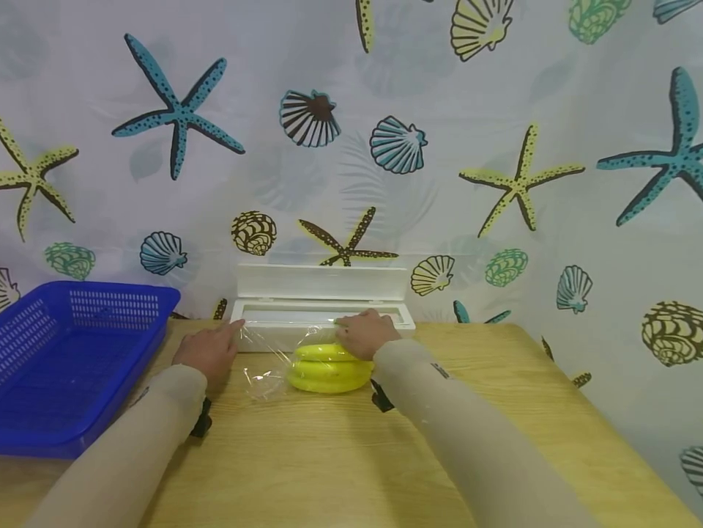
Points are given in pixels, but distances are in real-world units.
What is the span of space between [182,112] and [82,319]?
47.7cm

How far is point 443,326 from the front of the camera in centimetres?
83.4

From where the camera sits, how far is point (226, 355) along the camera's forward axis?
551 millimetres

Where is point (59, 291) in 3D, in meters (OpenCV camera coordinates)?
(-0.542, 0.056, 0.635)

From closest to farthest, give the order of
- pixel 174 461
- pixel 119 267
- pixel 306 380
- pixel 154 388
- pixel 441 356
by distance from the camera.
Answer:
pixel 154 388
pixel 174 461
pixel 306 380
pixel 119 267
pixel 441 356

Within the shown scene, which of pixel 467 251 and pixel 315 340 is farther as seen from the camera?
pixel 467 251

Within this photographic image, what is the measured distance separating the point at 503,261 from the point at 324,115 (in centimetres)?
47.2

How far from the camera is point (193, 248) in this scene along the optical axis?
0.664 m

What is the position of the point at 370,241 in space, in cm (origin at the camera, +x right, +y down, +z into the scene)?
(3.5, -4.7, 69.8)

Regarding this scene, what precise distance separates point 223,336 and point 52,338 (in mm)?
357

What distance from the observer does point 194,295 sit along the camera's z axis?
71.5cm

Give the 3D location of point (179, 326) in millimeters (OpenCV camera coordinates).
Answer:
(-338, 136, 696)

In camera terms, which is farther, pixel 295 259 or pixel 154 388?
pixel 295 259

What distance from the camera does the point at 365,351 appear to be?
0.543m

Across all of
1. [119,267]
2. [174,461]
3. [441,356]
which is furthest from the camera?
[441,356]

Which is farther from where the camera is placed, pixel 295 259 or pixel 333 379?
pixel 295 259

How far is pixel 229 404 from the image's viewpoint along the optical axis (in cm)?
57.2

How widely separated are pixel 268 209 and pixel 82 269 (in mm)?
382

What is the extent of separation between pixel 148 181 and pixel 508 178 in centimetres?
61.2

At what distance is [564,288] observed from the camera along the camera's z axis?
2.303ft

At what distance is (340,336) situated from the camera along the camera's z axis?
1.903 feet

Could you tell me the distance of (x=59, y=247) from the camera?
614mm

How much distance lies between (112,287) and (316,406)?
452 mm
